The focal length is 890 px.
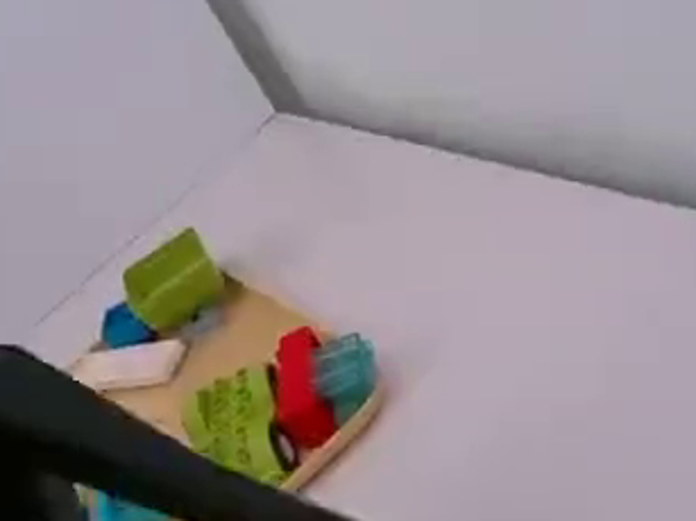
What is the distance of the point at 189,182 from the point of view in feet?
2.697

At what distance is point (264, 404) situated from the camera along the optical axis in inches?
19.19

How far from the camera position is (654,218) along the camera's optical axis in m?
0.499

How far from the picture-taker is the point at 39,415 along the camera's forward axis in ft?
0.467

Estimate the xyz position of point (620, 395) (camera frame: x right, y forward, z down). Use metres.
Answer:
(0.124, 0.415, 0.062)

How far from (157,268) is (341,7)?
241 mm

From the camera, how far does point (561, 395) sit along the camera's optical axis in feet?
1.414

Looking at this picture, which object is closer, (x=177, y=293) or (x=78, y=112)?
(x=177, y=293)

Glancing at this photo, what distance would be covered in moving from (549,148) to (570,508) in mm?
284

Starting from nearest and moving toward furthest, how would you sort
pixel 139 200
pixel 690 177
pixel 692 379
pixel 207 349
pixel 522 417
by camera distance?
pixel 692 379 < pixel 522 417 < pixel 690 177 < pixel 207 349 < pixel 139 200

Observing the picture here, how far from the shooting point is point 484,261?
538mm

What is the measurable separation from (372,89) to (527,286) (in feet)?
0.953

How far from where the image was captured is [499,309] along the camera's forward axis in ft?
1.639

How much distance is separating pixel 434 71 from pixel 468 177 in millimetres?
84

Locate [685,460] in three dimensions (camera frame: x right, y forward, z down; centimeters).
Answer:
(13.9, 37.4, 8.3)

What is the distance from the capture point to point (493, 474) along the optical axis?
41.3cm

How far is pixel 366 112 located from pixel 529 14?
26.3 centimetres

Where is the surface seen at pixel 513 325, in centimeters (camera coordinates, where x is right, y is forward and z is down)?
(8.7, 48.4, 3.5)

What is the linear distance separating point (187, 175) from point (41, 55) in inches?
6.55

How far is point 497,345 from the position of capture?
18.78 inches

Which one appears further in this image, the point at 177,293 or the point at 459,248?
the point at 177,293

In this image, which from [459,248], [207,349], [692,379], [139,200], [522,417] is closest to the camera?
[692,379]

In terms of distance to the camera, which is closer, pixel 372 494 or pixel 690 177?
pixel 372 494
